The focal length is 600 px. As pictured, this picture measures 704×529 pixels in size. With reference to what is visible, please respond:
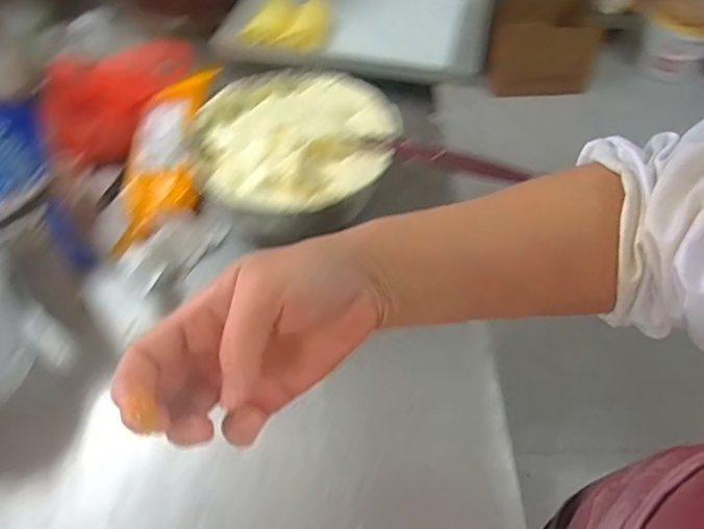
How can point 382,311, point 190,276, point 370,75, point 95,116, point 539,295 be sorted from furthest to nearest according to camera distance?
point 370,75 → point 95,116 → point 190,276 → point 539,295 → point 382,311

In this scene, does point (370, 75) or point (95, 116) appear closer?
point (95, 116)

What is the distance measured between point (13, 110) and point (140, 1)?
0.486m

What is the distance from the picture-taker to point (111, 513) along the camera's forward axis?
1.886ft

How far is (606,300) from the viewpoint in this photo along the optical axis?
1.143ft

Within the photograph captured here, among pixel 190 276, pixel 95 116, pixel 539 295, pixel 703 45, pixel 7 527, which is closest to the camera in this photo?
pixel 539 295

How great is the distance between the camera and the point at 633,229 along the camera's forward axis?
0.325m

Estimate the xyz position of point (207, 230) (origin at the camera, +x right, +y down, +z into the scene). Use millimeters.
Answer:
(-189, -44, 786)

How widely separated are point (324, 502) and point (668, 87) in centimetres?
197.7

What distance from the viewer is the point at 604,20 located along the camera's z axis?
2034 mm

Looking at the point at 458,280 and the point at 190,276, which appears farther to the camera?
the point at 190,276

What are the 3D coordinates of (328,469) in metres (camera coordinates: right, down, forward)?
(-0.023, 0.201, 0.591)

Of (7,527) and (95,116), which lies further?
(95,116)

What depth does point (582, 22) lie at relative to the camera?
6.667 feet

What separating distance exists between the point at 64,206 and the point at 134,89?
9.73 inches

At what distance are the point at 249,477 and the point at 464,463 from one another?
0.214m

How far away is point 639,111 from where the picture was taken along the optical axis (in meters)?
2.001

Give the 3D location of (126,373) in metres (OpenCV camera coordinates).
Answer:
(-0.096, 0.046, 0.257)

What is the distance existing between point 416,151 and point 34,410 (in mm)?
538

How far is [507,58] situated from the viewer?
1987 mm

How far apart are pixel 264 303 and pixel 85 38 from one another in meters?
0.819

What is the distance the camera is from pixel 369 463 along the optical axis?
0.595m

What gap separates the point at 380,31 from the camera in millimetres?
1165
